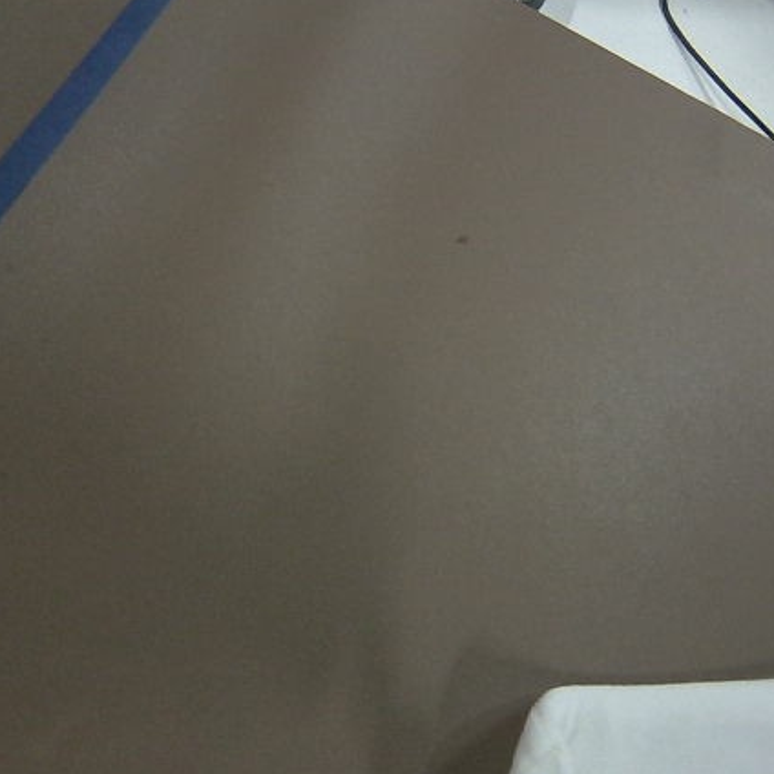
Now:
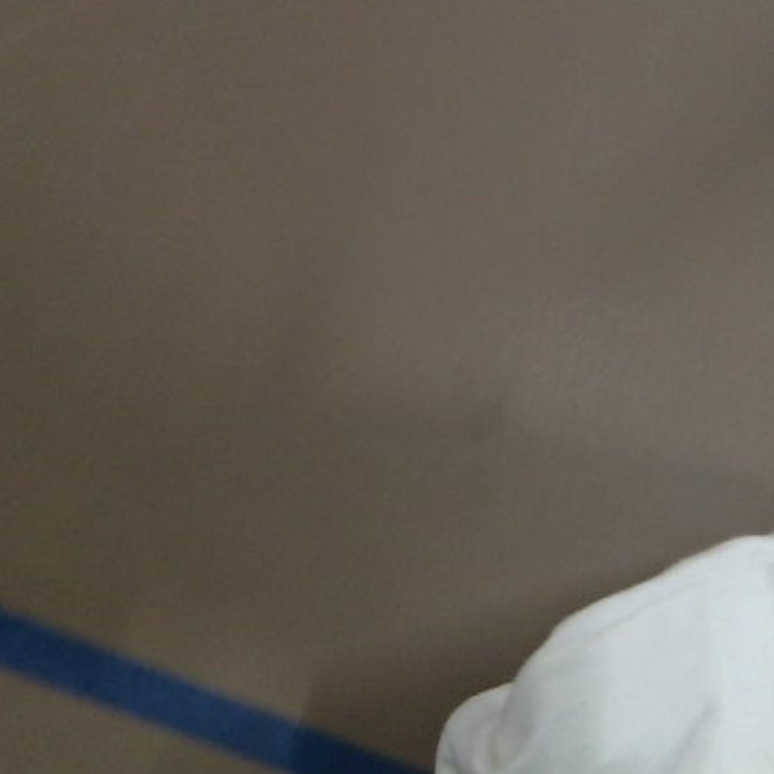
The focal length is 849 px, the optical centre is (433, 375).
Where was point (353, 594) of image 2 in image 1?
out of view
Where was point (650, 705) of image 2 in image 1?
out of view
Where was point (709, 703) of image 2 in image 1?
out of view
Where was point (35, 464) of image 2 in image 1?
out of view
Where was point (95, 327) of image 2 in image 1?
out of view
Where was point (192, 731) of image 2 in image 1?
out of view
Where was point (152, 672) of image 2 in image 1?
out of view
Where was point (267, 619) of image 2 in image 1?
out of view
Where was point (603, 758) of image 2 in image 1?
out of view
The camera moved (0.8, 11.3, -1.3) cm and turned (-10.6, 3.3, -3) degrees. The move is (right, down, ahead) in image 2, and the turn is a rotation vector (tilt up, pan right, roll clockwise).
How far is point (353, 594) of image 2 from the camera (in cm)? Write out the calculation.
Same point in image 1: out of view, so can't triangulate
Depth ≈ 20.0 cm
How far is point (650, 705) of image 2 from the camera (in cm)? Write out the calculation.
Same point in image 1: out of view, so can't triangulate
Depth ≈ 21.3 cm
